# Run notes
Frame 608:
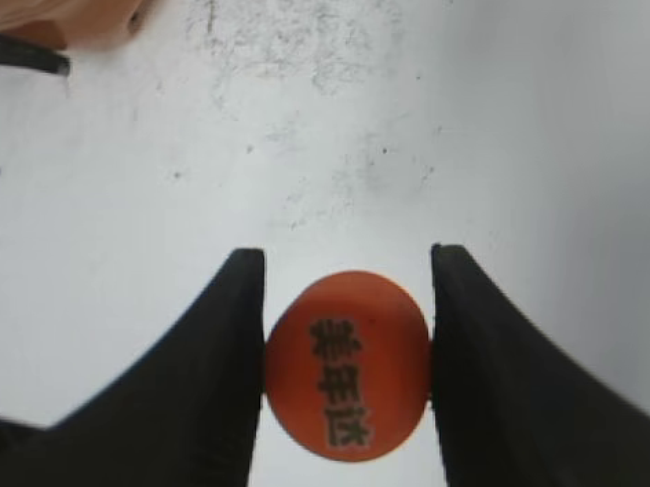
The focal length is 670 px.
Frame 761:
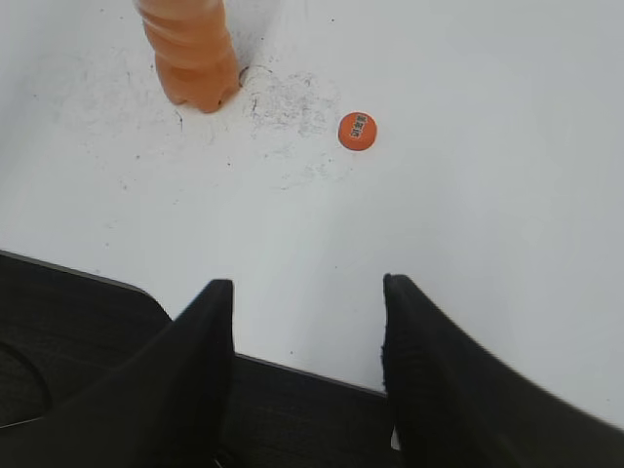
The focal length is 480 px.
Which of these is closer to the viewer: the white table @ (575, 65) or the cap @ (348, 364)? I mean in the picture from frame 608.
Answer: The cap, by the look of it.
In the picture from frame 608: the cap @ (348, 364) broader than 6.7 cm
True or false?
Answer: False.
